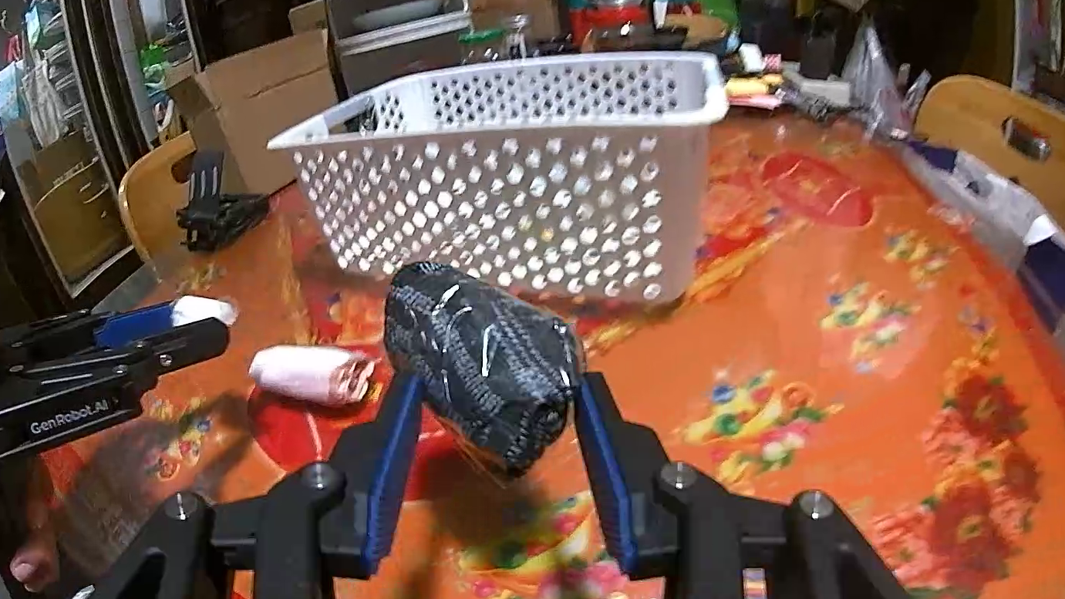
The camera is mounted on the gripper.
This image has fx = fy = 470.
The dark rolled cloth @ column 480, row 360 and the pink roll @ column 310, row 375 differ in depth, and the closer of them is the dark rolled cloth.
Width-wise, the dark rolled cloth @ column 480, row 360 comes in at 4.0 centimetres.
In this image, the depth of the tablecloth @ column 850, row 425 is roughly 17.6 centimetres.
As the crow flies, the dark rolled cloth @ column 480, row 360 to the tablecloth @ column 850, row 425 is 19.7 centimetres.
